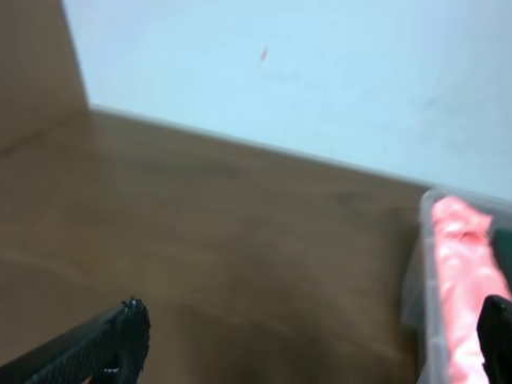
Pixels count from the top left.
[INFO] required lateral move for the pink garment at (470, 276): right
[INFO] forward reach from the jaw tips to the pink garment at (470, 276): 0.167 m
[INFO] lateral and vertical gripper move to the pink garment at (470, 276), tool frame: right 0.144 m, down 0.126 m
